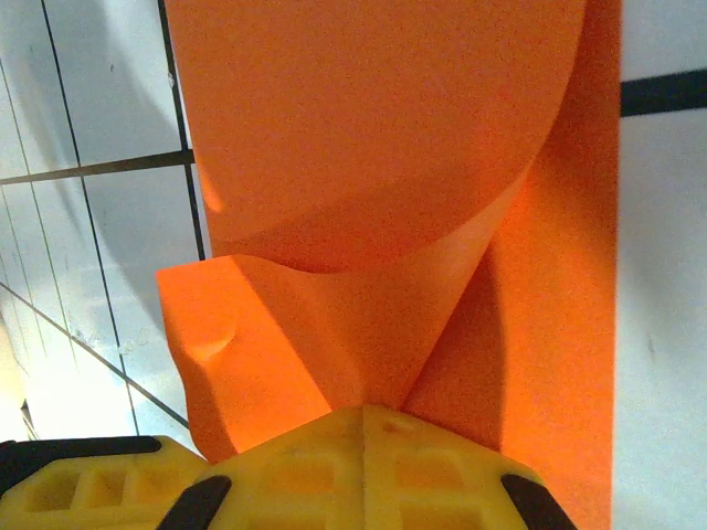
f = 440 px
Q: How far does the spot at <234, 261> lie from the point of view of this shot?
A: 0.103 m
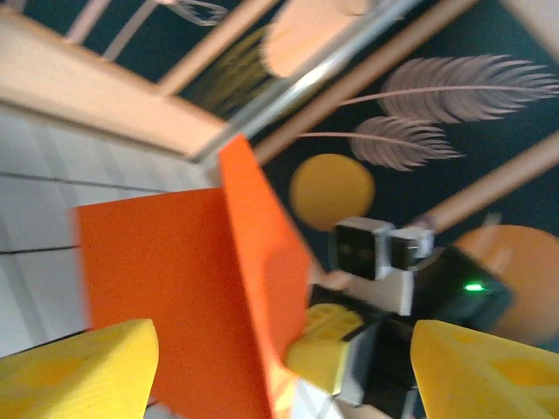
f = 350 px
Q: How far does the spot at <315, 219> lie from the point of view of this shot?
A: 0.801 m
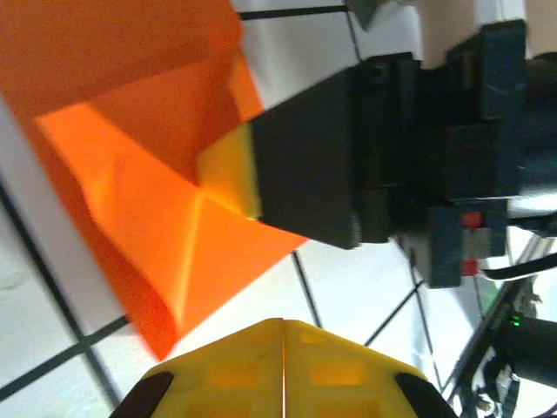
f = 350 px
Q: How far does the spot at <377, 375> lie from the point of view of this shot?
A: 0.063 m
